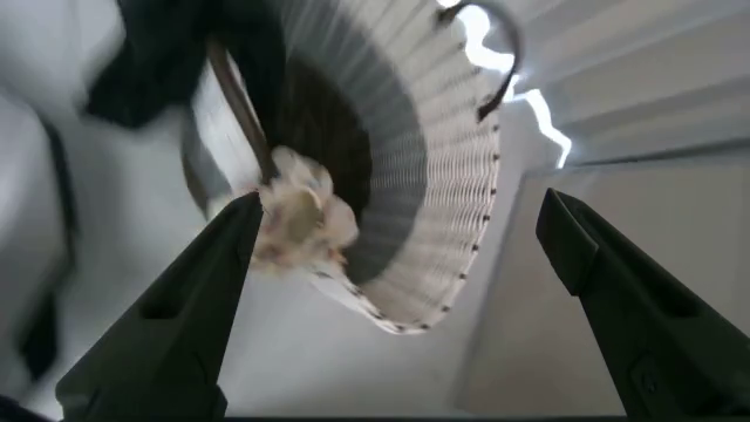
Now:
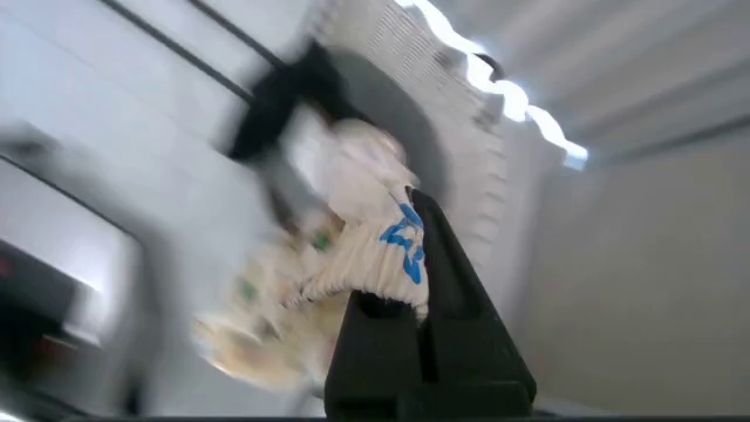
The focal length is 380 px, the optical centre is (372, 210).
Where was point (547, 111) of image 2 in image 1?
[542, 95]
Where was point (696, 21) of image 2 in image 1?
[743, 0]
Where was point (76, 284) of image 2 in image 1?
out of view
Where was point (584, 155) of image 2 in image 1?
[575, 148]
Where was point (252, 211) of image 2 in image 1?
[162, 198]
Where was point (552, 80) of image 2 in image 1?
[554, 58]
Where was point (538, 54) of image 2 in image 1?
[542, 25]
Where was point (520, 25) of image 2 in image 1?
out of view
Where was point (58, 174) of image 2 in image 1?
out of view
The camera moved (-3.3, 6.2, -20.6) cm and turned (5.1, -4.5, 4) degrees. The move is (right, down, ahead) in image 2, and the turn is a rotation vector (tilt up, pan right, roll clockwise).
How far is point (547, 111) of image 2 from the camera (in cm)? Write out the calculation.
Match in image 1: (542, 95)
Lens distortion: small
With the camera's turn undone = (542, 95) rotated by (-5.1, 4.5, -4) degrees = (567, 115)
Disparity in x = 567 - 547 = 20 px
Pixels from centre = 567 - 372 = 195 px
Depth = (focal length × move right - pixels from centre × move ahead) / disparity = (380 × (-3.3) - 195 × (-20.6)) / 20 = (-1254 - (-4017)) / 20 = 2763 / 20 = 138.2 cm
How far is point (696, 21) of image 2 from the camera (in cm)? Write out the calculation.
Match in image 1: (743, 0)
Lens distortion: small
With the camera's turn undone = (743, 0) rotated by (-5.1, 4.5, -4) degrees = (770, 1)
Disparity in x = 770 - 696 = 74 px
Pixels from centre = 770 - 372 = 398 px
Depth = (focal length × move right - pixels from centre × move ahead) / disparity = (380 × (-3.3) - 398 × (-20.6)) / 74 = (-1254 - (-8198.8)) / 74 = 6944.8 / 74 = 93.8 cm
